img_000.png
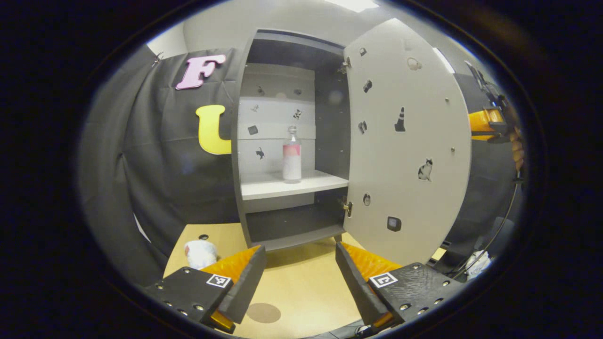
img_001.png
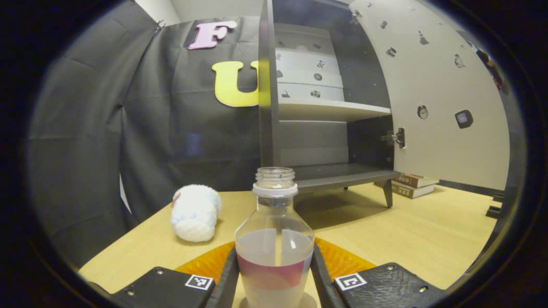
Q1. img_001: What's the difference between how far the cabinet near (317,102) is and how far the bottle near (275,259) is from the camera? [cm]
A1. 26.2 centimetres

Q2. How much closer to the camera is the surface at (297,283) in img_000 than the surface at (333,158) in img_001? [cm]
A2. 27.5 centimetres

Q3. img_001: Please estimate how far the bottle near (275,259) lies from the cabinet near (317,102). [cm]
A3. 35.1 centimetres

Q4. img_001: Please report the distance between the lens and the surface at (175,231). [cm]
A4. 30.1 centimetres

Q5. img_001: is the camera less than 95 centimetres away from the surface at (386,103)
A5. Yes

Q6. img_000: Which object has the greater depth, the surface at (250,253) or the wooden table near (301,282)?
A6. The wooden table near (301,282)

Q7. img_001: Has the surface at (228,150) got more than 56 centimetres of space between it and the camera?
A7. Yes

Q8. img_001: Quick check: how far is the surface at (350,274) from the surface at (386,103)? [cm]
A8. 53.1 centimetres

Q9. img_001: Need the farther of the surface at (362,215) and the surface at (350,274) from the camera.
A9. The surface at (362,215)

